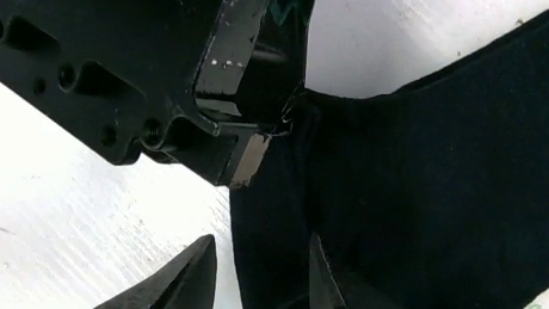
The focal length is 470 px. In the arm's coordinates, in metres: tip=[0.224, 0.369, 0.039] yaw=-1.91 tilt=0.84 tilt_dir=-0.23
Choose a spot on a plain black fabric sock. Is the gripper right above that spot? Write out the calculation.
Plain black fabric sock: at (477, 185)
Going straight down, the gripper lands at: (271, 239)
Offset right in the picture ≈ 0.072 m
Offset up in the picture ≈ 0.020 m
Picture right, in the arm's axes = (cos(yaw), sin(yaw)) = (cos(-1.91), sin(-1.91)) = (-0.333, -0.943)
Picture up, in the arm's axes = (-sin(yaw), cos(yaw)) = (0.943, -0.333)
Move = offset right × picture right + offset up × picture up = 0.072 × (-0.333, -0.943) + 0.020 × (0.943, -0.333) = (-0.005, -0.075) m
New position = tip + move = (0.224, 0.369) + (-0.005, -0.075) = (0.219, 0.294) m
Length of the move = √((-0.005)² + (-0.075)²) = 0.075 m
Lined up (within 0.02 m)? 0.075 ≥ 0.02, so no
